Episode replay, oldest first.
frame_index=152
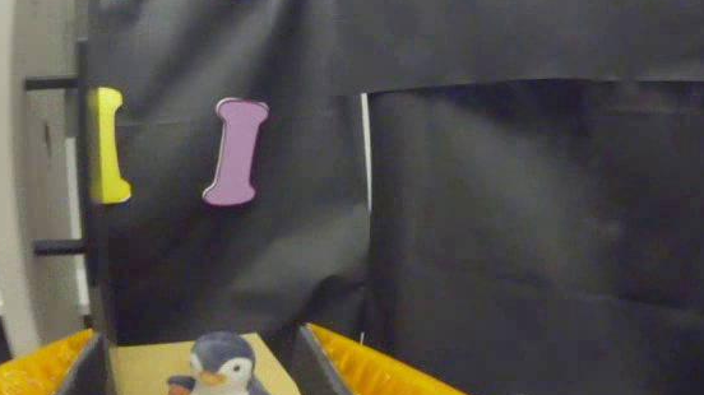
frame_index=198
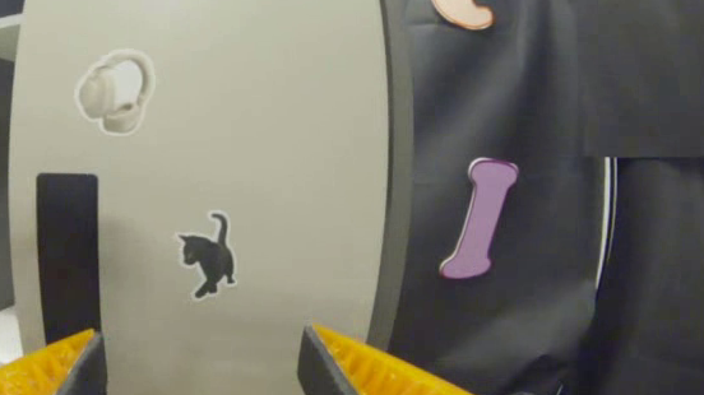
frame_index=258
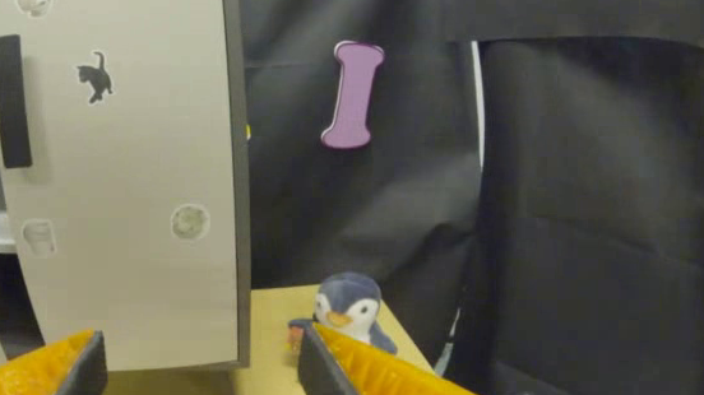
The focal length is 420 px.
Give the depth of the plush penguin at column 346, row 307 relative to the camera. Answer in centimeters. around 55.0 centimetres
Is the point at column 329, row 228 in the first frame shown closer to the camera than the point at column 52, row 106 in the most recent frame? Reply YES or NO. NO
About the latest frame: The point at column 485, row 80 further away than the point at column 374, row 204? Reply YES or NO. NO
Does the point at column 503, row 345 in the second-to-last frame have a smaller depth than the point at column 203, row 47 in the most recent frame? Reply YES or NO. NO
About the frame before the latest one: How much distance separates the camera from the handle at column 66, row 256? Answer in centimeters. around 21.6 centimetres
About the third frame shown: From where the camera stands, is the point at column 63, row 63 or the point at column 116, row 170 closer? the point at column 63, row 63
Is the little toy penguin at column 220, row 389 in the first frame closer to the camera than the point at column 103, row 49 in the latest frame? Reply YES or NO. NO
